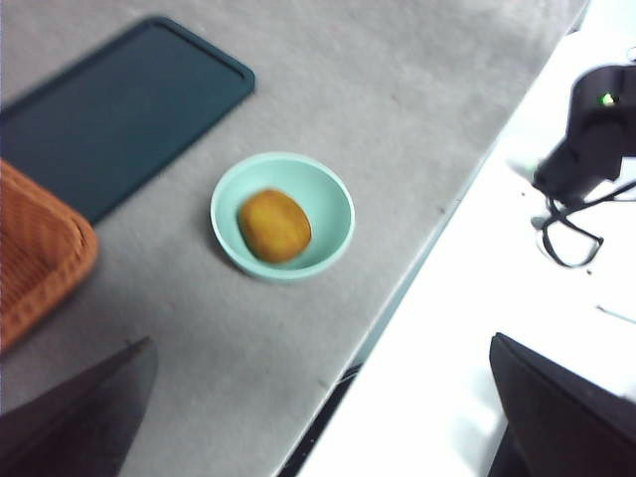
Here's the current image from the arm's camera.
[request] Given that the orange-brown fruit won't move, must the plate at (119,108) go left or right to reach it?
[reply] right
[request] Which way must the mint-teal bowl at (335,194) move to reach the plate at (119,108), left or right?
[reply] left
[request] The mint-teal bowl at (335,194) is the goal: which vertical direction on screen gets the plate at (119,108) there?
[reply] down
